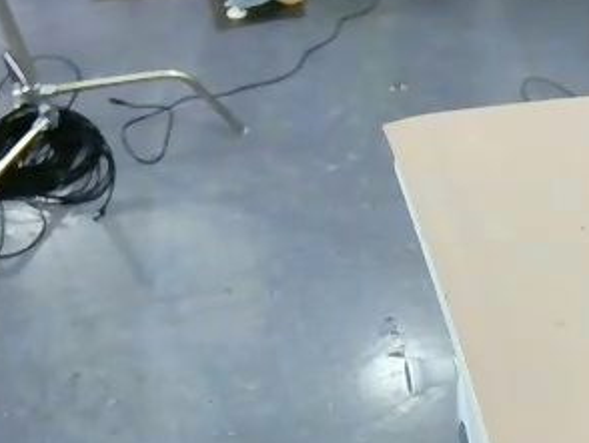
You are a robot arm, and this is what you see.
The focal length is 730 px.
### Depth difference? the spot at pixel (83, 221) vs. the spot at pixel (121, 387). [m]
0.31

### Depth of the spot at pixel (57, 1) from the viewer? [m]
2.50

### Pick the nearer of the spot at pixel (285, 313) and the spot at pixel (587, 211).
spot at pixel (587, 211)

### depth of the spot at pixel (63, 221)
[m]
1.78

